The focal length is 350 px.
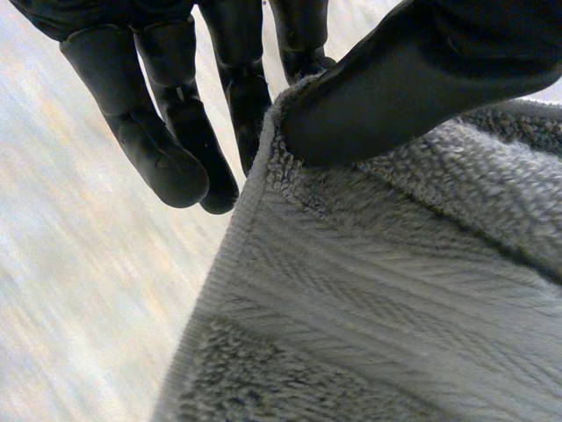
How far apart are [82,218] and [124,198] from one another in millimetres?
59

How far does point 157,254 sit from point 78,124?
0.673ft

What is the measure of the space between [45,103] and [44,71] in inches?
1.65

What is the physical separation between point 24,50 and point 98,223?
0.244 meters

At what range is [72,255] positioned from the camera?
0.458m

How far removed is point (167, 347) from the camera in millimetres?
485

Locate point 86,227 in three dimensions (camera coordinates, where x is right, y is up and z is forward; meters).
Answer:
(-0.264, -0.018, 0.463)

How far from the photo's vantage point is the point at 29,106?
44.8cm

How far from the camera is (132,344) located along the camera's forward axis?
1.555 ft

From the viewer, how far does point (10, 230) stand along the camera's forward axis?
44.2 centimetres

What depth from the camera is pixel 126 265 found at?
1.557 feet

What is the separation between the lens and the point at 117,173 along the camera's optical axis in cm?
47.4

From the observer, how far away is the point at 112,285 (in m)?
0.470

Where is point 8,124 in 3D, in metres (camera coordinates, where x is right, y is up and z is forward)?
(-0.354, 0.116, 0.442)

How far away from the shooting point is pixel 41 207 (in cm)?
45.0

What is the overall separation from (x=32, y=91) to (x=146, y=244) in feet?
0.815

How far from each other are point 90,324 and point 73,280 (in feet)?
0.213

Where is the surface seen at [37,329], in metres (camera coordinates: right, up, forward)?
(-0.320, -0.151, 0.447)
